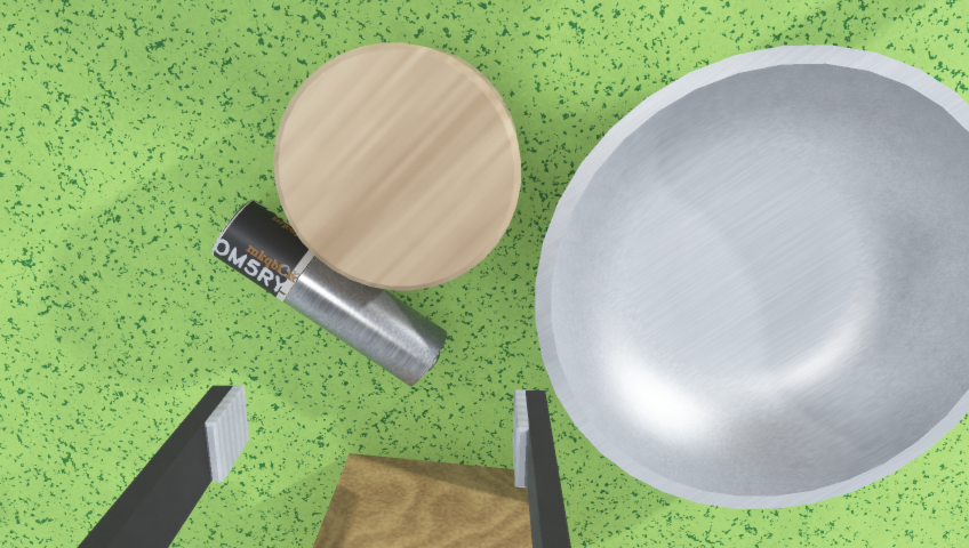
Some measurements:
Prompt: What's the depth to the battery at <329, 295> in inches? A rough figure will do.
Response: 6

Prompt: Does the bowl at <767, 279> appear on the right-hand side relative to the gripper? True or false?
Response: True

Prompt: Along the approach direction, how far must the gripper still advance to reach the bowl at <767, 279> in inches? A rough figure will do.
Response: 1

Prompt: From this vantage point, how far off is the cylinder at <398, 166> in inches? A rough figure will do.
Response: 5

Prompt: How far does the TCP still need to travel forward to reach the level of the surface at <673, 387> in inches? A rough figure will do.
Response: 1

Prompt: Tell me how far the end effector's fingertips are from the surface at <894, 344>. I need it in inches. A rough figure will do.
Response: 4

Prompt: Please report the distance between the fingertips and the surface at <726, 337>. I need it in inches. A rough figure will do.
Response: 3

